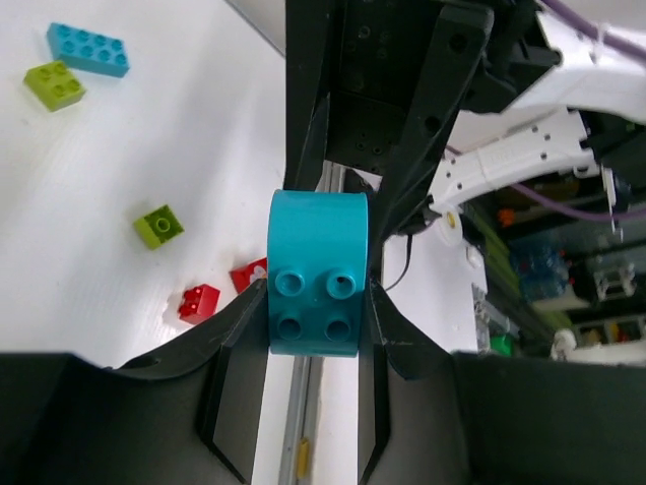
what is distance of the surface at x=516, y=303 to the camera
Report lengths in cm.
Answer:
388.7 cm
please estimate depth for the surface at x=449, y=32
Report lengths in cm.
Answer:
15.3 cm
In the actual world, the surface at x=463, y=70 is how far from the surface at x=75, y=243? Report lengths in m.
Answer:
0.326 m
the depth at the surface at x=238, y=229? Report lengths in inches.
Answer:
18.7 in
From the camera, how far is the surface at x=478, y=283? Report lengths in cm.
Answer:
102.3 cm
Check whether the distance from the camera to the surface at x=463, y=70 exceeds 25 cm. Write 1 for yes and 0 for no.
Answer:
0
